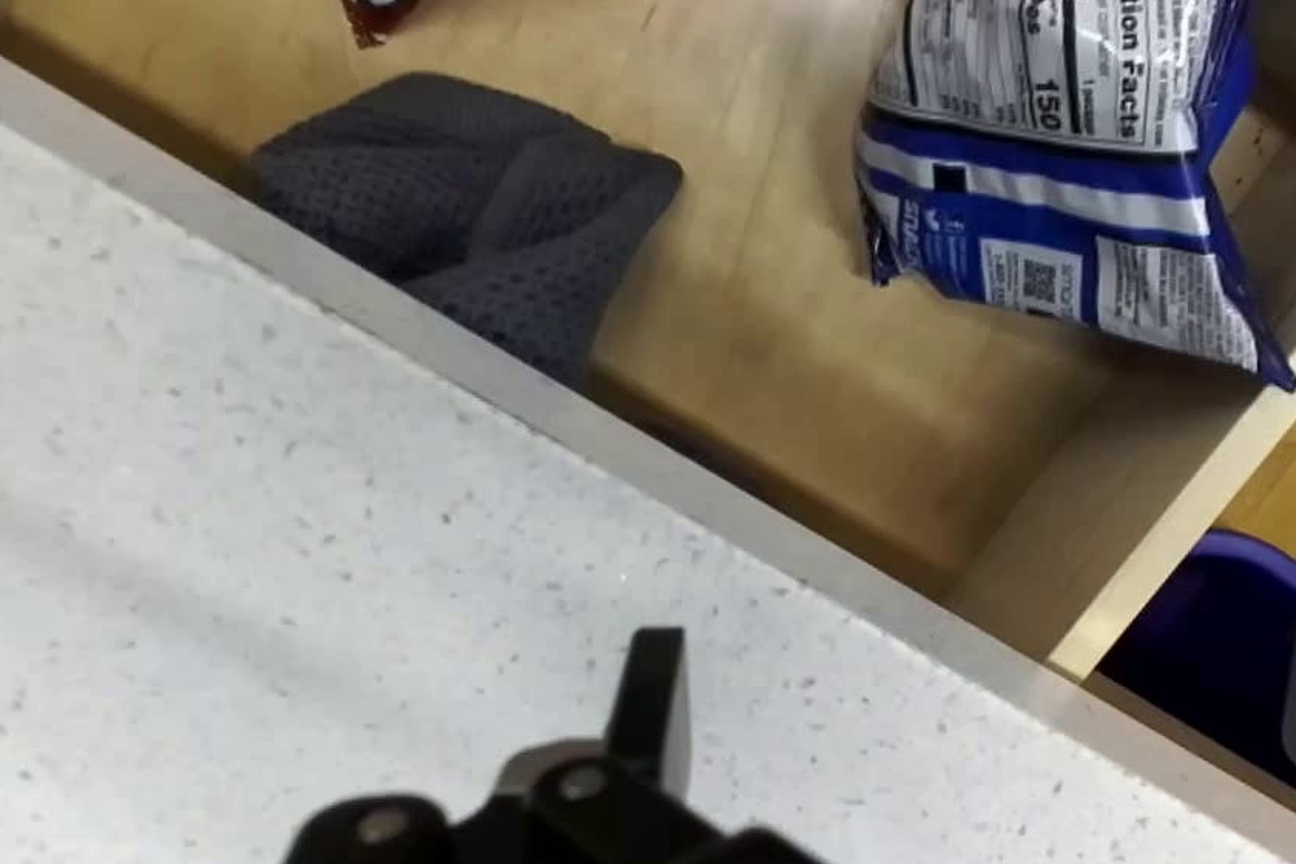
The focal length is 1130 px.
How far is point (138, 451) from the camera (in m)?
0.219
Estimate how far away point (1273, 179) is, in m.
0.339
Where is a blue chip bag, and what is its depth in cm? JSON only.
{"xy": [1053, 105], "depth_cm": 25.0}
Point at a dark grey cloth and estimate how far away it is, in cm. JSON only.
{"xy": [449, 182], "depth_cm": 31.3}
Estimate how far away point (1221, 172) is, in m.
0.348
